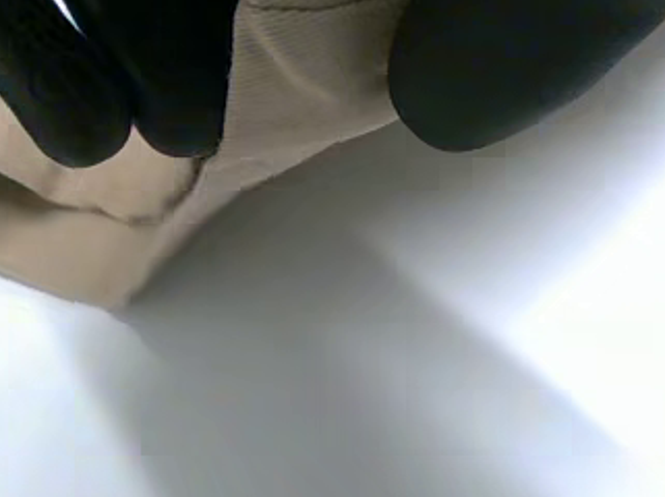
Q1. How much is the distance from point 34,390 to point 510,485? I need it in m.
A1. roughly 0.144 metres

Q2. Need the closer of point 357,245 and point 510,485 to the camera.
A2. Point 510,485 is the nearer one.

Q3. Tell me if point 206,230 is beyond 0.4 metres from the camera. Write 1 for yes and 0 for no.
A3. 0

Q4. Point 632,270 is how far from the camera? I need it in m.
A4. Depth: 0.224 metres.

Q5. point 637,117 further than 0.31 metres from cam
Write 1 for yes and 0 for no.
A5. 0

